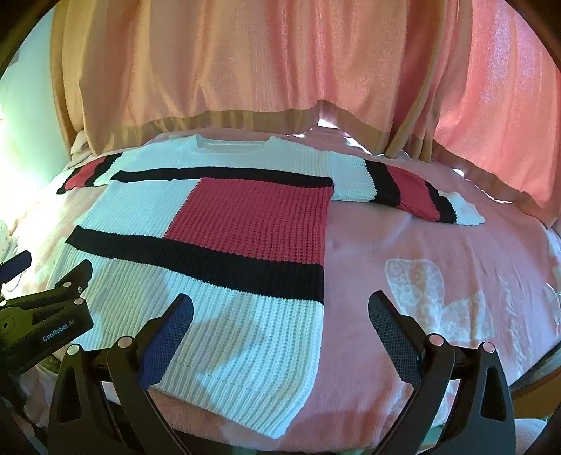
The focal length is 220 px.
- Is the camera more than 6 in away from point (358, 303)?
- Yes.
- depth from camera for point (425, 88)
- 13.9 in.
- In this image, is point (328, 90) over 33 in away from the camera?
- No.
- What is the direct line distance between point (358, 303) and point (99, 175)?
- 23.4 in.
